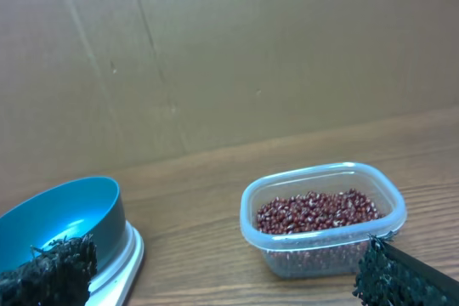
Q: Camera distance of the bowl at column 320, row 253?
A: 26.0 cm
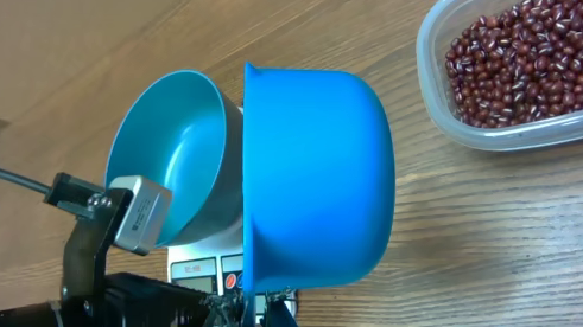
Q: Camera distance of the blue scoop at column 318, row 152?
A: 9.1 cm
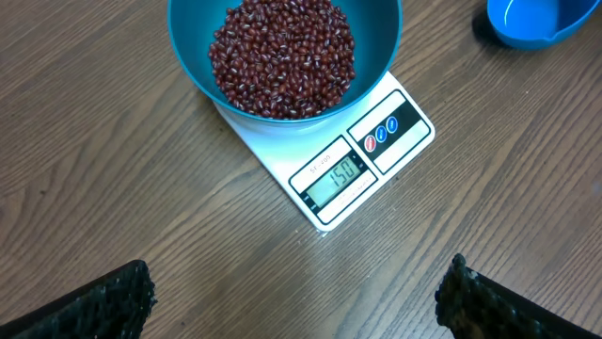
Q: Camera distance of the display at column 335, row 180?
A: 28.5 cm
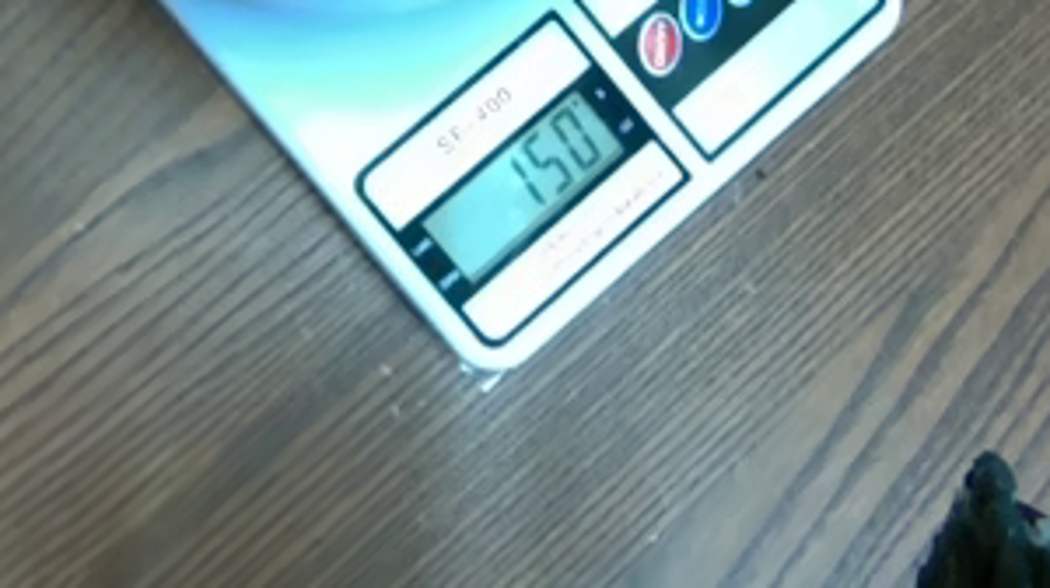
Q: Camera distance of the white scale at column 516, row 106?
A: 28.5 cm
